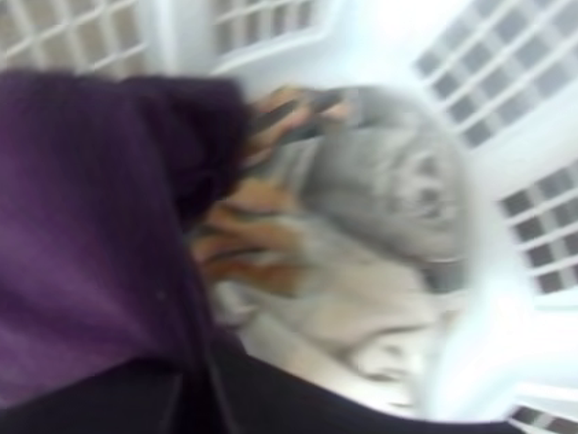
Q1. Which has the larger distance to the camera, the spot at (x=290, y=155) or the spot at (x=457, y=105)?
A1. The spot at (x=457, y=105).

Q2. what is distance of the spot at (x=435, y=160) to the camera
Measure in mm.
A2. ~278 millimeters.

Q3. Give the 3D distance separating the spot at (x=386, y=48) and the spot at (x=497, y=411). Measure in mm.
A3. ~270 millimeters.

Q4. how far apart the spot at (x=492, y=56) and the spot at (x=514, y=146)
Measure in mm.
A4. ~60 millimeters.

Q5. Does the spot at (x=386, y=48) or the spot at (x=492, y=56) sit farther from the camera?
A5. The spot at (x=386, y=48).

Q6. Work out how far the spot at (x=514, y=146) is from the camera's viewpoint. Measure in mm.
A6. ~295 millimeters.

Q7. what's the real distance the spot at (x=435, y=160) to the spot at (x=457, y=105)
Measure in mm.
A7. ~71 millimeters.

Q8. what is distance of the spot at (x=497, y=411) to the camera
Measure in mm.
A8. ~287 millimeters.

